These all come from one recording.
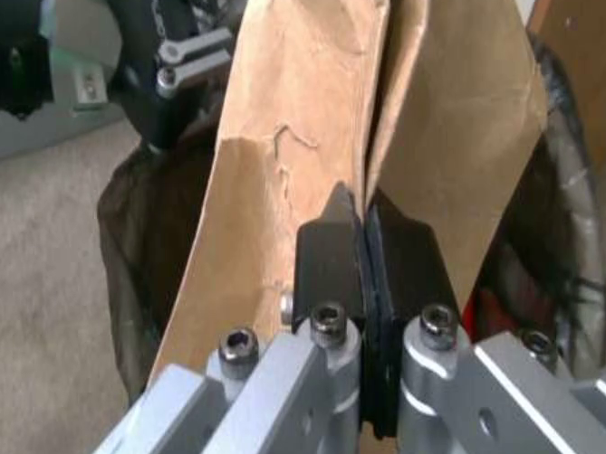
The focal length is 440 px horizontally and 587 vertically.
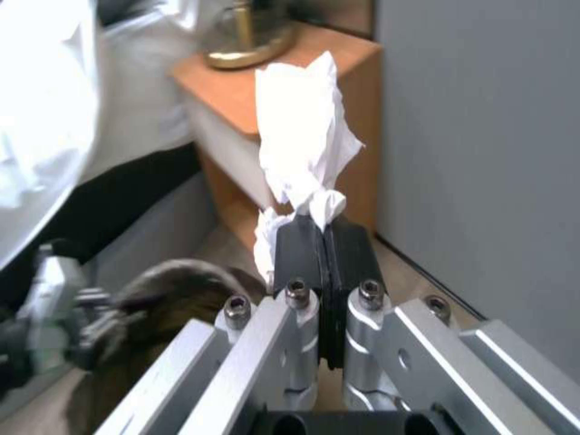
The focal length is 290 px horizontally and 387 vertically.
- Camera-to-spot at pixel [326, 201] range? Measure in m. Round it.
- ~0.13 m
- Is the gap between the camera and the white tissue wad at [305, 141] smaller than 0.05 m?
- no
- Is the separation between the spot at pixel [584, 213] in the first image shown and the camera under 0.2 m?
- no
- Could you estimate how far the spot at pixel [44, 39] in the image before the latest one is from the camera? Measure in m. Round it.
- ~0.22 m
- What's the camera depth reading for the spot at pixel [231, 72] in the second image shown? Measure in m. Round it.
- ~0.67 m
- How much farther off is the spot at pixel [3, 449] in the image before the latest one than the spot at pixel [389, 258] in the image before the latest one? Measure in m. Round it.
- ~0.50 m
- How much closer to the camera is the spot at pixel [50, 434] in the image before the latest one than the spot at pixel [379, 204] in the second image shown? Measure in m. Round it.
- 0.26 m
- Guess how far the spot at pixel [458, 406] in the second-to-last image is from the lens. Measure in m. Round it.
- ~0.09 m
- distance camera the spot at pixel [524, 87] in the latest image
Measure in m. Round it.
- ~0.45 m
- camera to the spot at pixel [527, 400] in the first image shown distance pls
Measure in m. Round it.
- ~0.07 m
